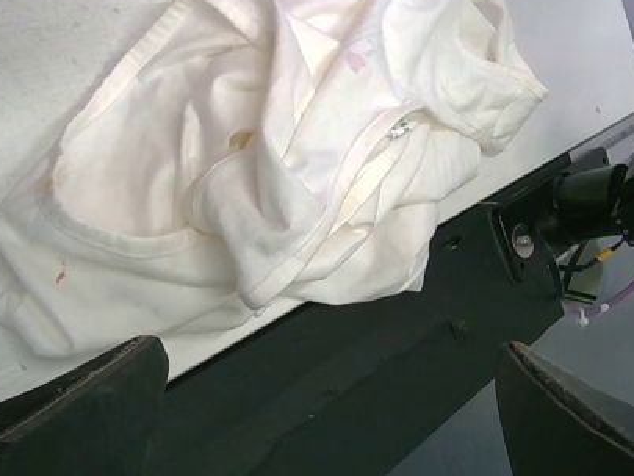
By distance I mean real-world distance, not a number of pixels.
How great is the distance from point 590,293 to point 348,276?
308mm

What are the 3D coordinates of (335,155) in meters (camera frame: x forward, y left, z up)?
(0.300, -0.009, 0.039)

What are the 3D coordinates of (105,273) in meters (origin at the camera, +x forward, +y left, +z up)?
(0.282, 0.095, -0.016)

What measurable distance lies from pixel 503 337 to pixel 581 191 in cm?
14.6

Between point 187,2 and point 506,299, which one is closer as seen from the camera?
point 187,2

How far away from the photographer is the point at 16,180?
0.31m

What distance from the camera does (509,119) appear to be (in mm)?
492

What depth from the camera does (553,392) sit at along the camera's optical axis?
10.5cm

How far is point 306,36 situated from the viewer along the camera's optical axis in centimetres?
32.8

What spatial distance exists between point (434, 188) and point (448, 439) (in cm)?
19.0

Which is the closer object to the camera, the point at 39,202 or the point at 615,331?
the point at 39,202

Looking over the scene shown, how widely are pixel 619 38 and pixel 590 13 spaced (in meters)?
0.06

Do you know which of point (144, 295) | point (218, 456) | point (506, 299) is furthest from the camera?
point (506, 299)

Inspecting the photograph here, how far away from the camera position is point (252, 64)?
0.31 m

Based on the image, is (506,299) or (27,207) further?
(506,299)

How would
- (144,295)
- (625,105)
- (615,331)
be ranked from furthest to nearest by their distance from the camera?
(625,105) → (615,331) → (144,295)

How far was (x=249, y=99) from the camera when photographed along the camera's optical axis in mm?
302

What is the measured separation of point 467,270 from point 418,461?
0.506 feet

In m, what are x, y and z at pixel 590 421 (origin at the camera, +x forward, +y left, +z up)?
(0.089, -0.042, -0.028)

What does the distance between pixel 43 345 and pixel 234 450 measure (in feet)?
0.43

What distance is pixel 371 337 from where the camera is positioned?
1.387ft

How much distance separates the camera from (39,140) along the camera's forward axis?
0.32 m

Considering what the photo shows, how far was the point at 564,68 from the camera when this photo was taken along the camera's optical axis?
0.61 m
